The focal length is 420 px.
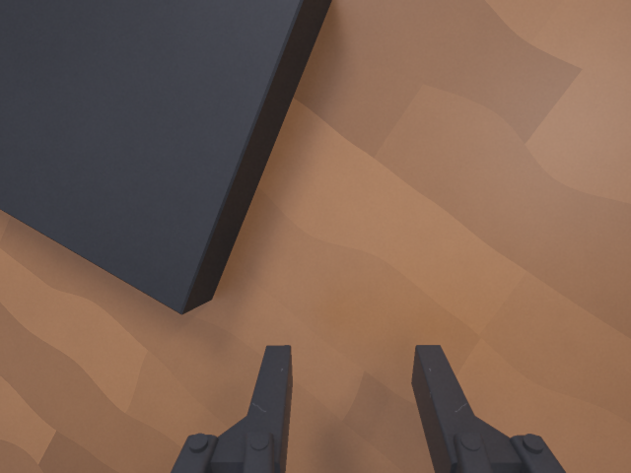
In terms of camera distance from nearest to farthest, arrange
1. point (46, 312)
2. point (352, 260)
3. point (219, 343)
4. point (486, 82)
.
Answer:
point (486, 82), point (352, 260), point (219, 343), point (46, 312)

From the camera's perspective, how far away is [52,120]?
167mm

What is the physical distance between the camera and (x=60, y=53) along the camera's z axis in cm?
16.2

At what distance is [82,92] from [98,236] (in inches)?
2.21

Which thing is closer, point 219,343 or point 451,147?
point 451,147

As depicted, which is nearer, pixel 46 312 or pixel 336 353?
pixel 336 353

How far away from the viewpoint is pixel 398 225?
0.524 ft

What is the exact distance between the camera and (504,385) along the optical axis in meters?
0.156

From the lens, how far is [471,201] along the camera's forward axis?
0.152 meters

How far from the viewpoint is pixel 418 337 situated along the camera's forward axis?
163mm

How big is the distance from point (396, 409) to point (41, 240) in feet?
0.605

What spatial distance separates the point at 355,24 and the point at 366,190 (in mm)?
61

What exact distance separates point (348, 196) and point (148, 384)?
131 mm

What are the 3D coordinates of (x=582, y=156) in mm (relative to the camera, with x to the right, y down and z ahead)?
(89, -27, 141)

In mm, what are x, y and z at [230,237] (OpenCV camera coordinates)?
(-35, 1, 171)

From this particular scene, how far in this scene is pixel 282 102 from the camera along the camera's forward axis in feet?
0.516

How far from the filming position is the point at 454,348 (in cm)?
15.9
